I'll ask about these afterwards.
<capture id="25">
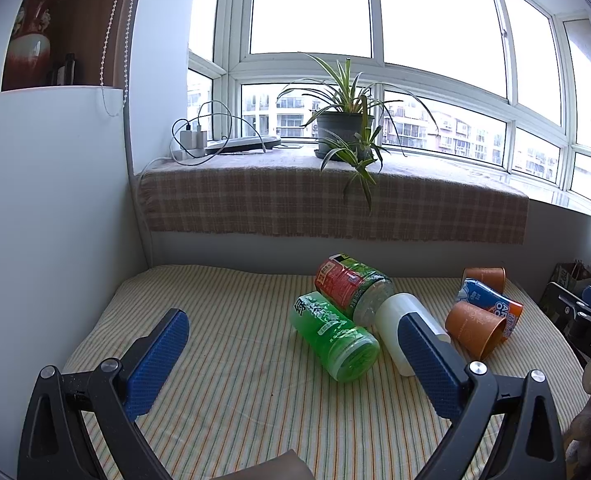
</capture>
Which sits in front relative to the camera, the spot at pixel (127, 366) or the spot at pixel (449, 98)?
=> spot at pixel (127, 366)
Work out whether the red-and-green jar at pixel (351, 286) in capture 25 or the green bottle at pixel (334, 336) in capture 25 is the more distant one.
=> red-and-green jar
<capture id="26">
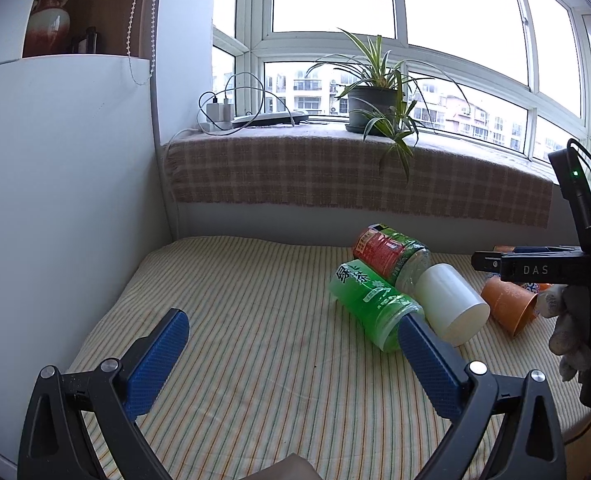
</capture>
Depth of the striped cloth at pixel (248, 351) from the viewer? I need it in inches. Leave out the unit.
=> 10.3
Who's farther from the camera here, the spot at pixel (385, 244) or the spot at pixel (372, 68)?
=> spot at pixel (372, 68)
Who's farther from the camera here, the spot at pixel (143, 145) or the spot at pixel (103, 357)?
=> spot at pixel (143, 145)
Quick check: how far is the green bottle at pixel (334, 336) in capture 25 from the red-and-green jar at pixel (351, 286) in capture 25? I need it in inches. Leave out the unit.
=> 3.4
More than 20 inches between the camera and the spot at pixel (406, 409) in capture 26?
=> No
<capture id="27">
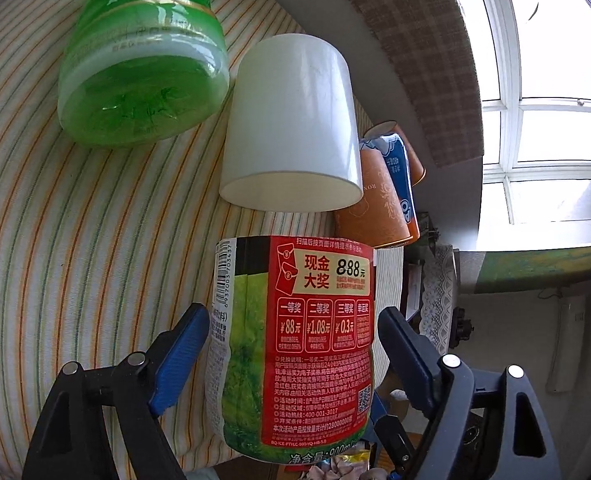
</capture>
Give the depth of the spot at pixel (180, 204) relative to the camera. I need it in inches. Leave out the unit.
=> 4.6
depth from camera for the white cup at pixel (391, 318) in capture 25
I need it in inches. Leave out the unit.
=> 11.6
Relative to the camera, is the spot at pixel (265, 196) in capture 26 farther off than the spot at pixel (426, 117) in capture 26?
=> No
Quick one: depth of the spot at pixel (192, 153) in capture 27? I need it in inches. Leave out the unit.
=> 4.8
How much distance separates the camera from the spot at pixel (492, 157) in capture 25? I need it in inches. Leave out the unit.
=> 43.6
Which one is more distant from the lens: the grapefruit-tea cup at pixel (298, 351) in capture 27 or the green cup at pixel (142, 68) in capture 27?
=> grapefruit-tea cup
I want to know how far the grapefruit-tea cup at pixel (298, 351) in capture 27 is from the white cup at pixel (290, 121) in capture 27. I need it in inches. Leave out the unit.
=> 3.5
